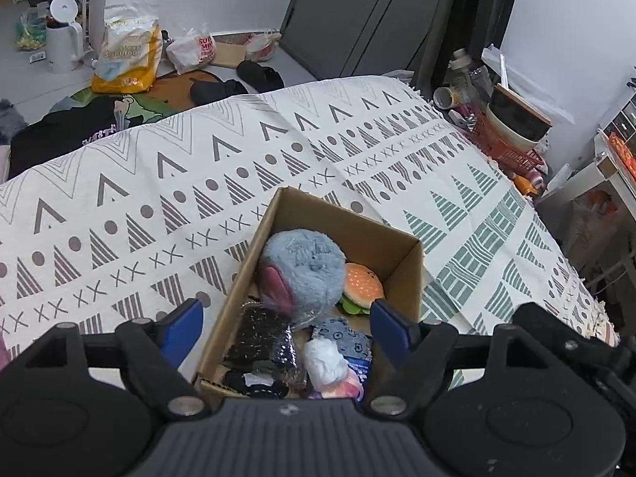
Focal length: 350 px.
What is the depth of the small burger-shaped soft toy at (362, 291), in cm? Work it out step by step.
Physical span ≈ 5.2 cm
Opposite edges: (359, 315), (367, 267)
Apparent span = sqrt((367 - 359)^2 + (315 - 267)^2) = 49 px
Depth = focal length * physical span / apparent span = 350 * 5.2 / 49 = 37.1 cm
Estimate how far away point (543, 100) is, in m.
0.675
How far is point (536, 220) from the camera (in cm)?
59.2
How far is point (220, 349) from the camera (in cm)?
25.6
